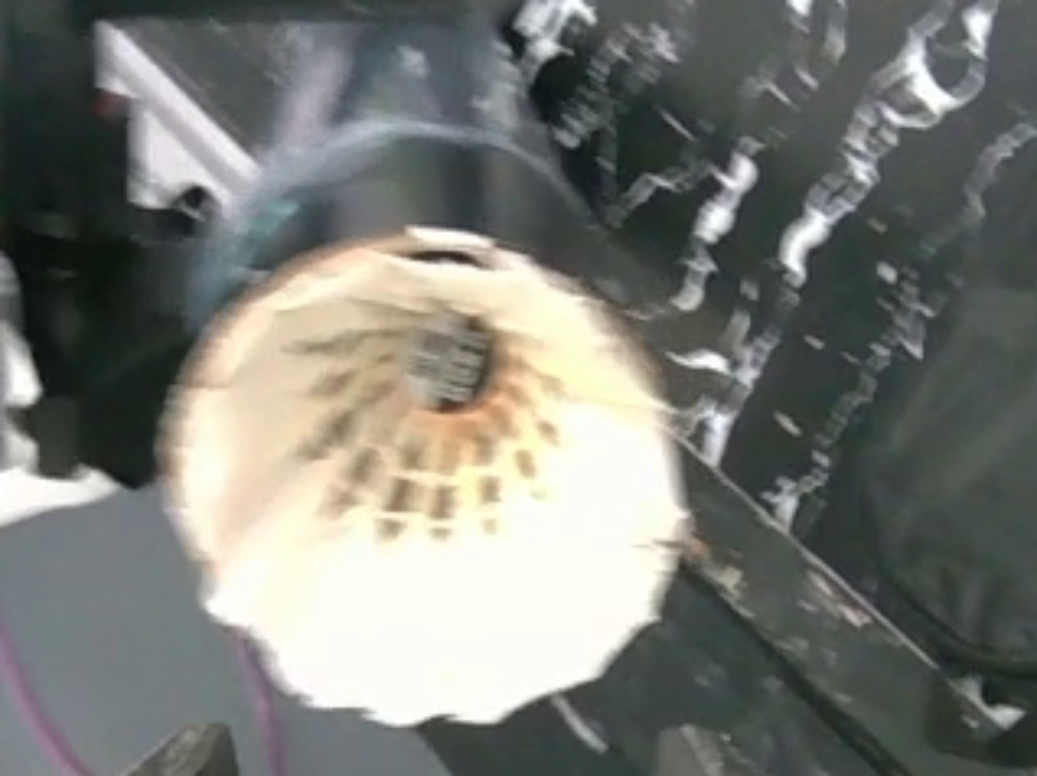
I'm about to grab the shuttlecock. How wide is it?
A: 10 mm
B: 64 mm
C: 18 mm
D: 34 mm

B

